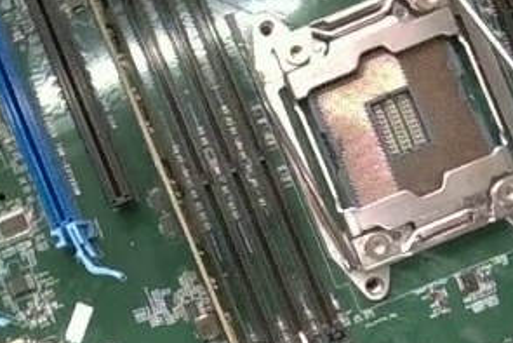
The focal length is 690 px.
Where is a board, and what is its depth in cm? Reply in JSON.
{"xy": [506, 328], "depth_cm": 23.0}
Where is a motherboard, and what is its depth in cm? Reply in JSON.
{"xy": [159, 136], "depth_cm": 23.4}
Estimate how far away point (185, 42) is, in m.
0.231
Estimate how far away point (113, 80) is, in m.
0.236
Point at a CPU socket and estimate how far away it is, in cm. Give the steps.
Location: (393, 114)
Edge pixels: (350, 8), (449, 240)
Apparent span = √((449 − 350)² + (240 − 8)²) = 252 px
True span ≈ 8.3 cm
Depth = focal length × true span ÷ apparent span = 690 × 8.3 ÷ 252 = 22.7 cm
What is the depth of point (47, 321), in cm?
23.9
